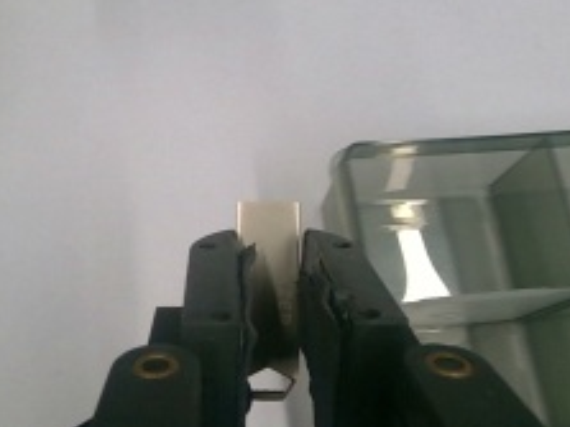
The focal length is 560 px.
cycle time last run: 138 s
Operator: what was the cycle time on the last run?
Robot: 138 s
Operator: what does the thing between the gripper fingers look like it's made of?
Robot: It looks like shiny metal.
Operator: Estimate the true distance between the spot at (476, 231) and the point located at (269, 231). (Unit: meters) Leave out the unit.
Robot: 0.128
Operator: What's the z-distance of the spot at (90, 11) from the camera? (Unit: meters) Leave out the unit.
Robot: 0.221
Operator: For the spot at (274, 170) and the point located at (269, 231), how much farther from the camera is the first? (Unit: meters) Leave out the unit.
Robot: 0.104
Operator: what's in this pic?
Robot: A black two-fingered gripper is holding a small flat silvery piece over a pale surface, with a clear divided container to the right.
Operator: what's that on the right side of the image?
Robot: It's a see-through container with dividers inside.
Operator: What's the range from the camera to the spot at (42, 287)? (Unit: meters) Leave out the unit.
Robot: 0.178
